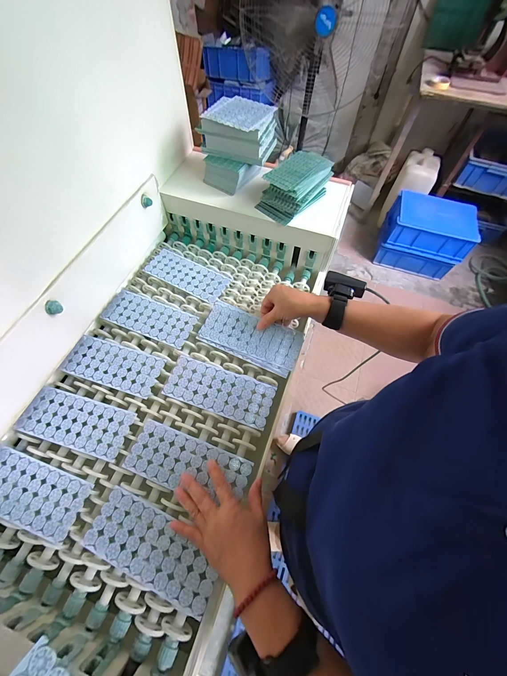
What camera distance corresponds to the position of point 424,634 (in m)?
0.151

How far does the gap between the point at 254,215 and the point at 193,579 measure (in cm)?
64.0

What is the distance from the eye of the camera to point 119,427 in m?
0.460

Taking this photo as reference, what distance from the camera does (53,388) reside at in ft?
1.616

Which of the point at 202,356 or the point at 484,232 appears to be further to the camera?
the point at 484,232

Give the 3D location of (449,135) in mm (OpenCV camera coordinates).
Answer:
(1374, -1418, 1906)

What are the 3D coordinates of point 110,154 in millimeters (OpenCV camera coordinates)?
(-320, -410, 606)

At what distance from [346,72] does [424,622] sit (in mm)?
1947

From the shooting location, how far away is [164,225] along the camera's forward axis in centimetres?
68.2

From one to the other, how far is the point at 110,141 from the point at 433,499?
0.796 m

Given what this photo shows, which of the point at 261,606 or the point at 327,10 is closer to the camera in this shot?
the point at 261,606

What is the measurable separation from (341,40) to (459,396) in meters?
1.676

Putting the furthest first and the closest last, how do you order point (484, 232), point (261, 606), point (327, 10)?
1. point (484, 232)
2. point (327, 10)
3. point (261, 606)

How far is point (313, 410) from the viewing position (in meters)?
1.446

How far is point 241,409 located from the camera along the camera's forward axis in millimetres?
478

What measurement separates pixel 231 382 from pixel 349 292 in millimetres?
262

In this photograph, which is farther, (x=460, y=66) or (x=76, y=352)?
(x=460, y=66)

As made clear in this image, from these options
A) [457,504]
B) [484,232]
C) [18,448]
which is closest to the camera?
[457,504]

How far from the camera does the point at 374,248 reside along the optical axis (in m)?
2.070

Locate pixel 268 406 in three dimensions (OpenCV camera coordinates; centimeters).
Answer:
(2.7, 12.1, 48.0)

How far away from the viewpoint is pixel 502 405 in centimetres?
18.9

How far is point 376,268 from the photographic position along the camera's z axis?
193.5 centimetres

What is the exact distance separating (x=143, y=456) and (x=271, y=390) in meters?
0.237
